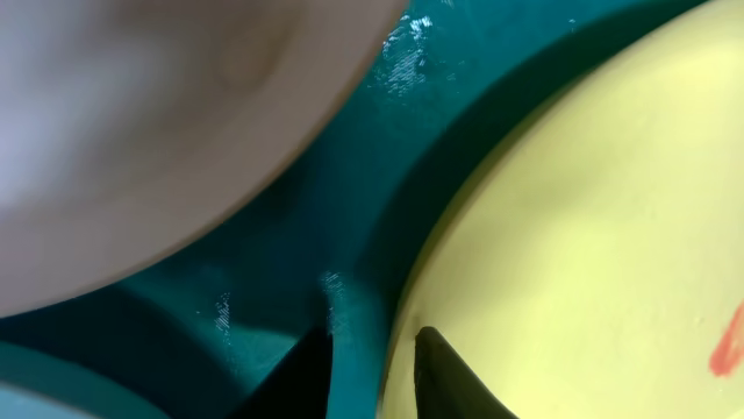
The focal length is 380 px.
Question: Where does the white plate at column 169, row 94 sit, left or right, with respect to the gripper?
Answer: Left.

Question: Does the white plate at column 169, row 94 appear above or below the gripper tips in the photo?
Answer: Above.

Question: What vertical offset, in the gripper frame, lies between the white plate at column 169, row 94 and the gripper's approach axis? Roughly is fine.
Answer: 0.06 m up.

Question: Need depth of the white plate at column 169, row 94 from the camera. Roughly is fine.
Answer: 0.07 m.

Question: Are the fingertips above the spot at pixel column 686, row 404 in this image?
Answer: Yes.

